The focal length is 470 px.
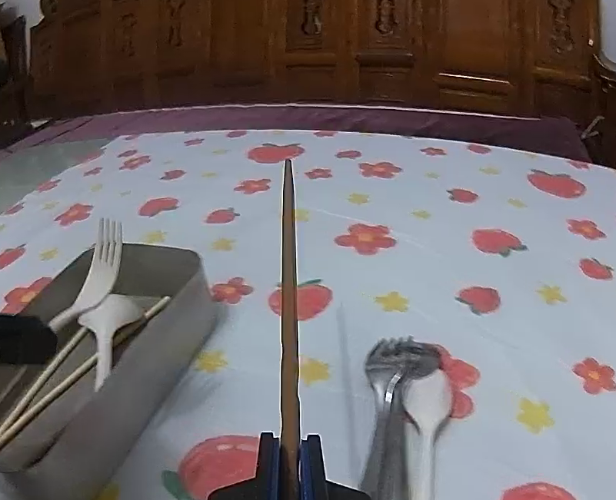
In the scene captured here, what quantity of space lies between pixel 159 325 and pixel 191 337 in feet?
0.139

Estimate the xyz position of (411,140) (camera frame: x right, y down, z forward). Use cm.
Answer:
(15.2, -16.6, 68.0)

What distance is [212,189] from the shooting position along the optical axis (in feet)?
1.899

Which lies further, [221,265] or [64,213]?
[64,213]

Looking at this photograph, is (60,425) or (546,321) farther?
(546,321)

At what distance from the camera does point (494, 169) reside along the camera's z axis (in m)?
0.579

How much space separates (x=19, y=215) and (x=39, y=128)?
1309 millimetres

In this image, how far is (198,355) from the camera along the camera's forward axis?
328 mm

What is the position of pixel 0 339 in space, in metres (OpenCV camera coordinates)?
(-0.125, 0.032, 0.161)

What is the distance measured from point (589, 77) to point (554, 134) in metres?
0.249

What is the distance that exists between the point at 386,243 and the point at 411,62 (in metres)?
0.976

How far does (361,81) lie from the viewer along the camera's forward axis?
1298mm

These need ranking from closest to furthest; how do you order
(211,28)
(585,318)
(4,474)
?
1. (4,474)
2. (585,318)
3. (211,28)

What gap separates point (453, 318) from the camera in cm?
33.9

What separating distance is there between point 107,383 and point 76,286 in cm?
15.2

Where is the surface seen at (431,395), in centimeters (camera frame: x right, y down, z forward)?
(7.2, 8.2, 25.9)

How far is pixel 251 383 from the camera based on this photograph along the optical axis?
11.83 inches

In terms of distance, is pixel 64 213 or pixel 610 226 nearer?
pixel 610 226

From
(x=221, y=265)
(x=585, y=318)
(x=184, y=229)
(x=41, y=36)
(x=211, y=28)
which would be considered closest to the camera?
(x=585, y=318)

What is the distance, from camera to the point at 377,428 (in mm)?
259

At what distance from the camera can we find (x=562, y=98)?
1094 millimetres

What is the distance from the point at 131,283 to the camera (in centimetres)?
38.4

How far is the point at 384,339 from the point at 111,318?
0.665 feet
